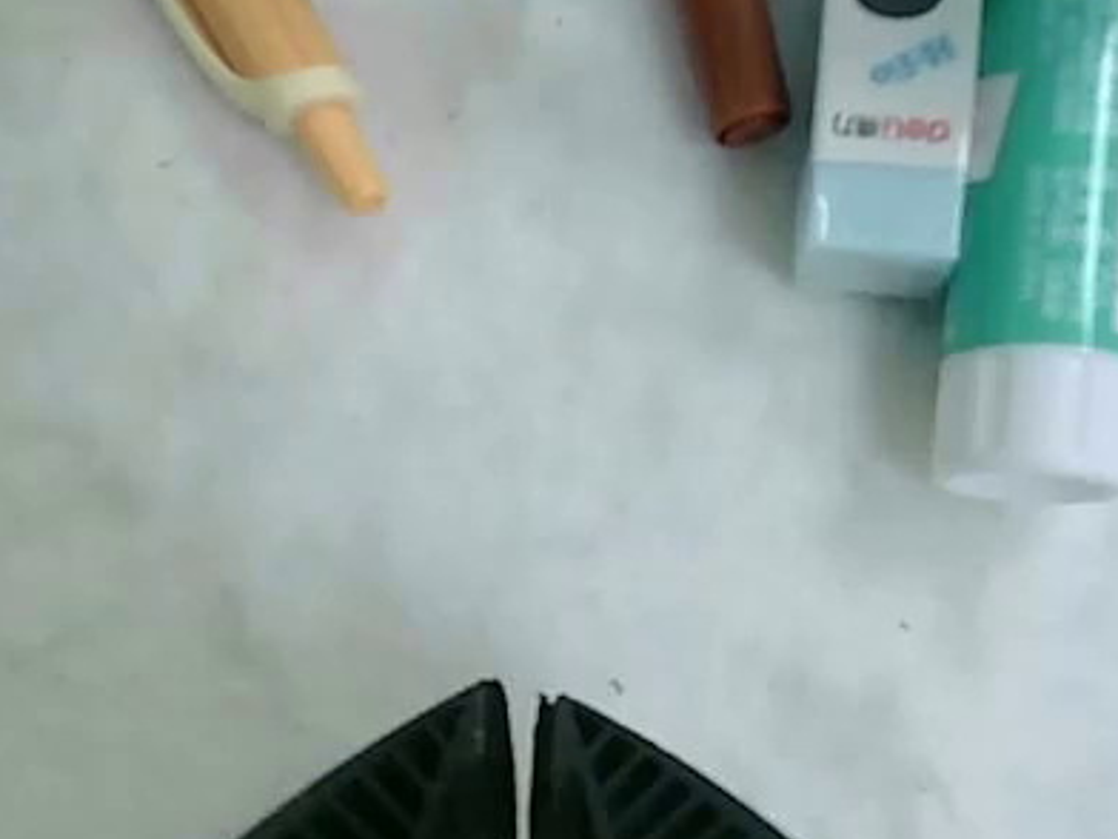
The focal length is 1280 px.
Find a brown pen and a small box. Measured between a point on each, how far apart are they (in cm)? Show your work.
Brown pen: at (725, 27), depth: about 13.1 cm
Small box: at (896, 98), depth: about 12.1 cm
Difference in the image plane: about 1.9 cm
Depth difference = 13.1 - 12.1 = 1.0 cm
Distance = sqrt(difference in the image plane^2 + depth difference^2) = sqrt(1.9^2 + 1.0^2) = 2.1 cm
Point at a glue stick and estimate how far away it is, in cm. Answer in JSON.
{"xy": [1068, 184], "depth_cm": 11.7}
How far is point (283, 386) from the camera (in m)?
0.135
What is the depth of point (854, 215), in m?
0.120
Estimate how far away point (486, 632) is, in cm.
13.2
